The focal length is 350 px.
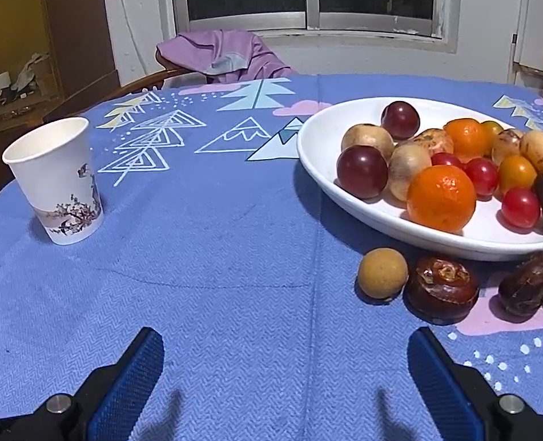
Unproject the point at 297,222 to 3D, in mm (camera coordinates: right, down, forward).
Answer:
(18, 2, 247)

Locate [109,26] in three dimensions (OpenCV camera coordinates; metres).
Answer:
(-0.648, -0.782, 1.143)

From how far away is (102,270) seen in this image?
0.220 meters

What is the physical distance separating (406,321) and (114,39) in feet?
4.790

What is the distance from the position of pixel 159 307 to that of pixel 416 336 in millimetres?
145

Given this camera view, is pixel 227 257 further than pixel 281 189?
No

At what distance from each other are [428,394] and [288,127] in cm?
34.0

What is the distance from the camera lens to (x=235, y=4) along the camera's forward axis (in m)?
1.260

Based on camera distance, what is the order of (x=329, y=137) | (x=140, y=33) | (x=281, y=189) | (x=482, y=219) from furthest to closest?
1. (x=140, y=33)
2. (x=329, y=137)
3. (x=281, y=189)
4. (x=482, y=219)

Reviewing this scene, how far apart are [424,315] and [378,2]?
4.747 feet

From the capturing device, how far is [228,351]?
16.8 cm

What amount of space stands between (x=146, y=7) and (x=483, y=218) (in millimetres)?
1376

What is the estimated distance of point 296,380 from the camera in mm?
152

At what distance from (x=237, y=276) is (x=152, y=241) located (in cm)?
7.5

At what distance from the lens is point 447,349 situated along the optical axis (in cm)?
15.5

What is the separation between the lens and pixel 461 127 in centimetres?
27.3

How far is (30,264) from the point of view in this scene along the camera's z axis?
0.225 metres

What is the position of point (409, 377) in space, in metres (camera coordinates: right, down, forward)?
(0.066, 0.075, 0.147)

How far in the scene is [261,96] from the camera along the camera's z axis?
47.4 cm

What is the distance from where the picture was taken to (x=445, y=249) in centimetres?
17.9

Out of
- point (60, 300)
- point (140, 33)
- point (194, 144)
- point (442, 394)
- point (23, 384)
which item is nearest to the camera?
point (442, 394)

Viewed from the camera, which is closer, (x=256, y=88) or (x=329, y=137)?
(x=329, y=137)

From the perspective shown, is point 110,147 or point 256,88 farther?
point 256,88
